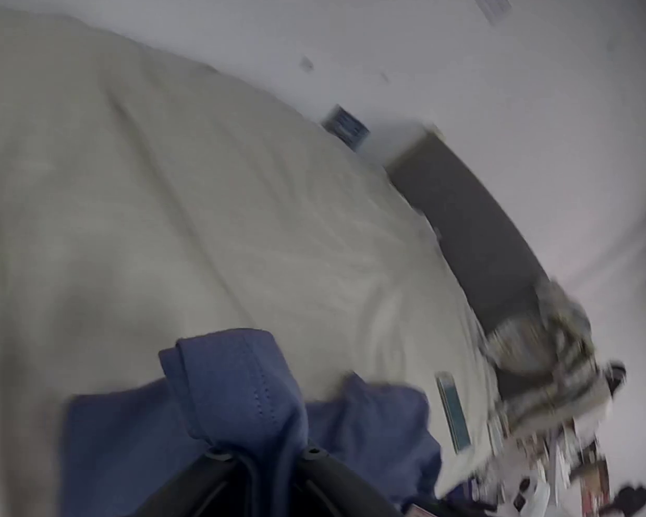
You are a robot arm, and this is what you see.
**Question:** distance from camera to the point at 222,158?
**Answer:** Approximately 46.3 cm

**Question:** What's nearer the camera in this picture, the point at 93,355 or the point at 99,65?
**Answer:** The point at 93,355

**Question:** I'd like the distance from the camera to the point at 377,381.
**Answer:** Approximately 39.9 cm

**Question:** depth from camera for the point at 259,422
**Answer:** Approximately 9.0 cm

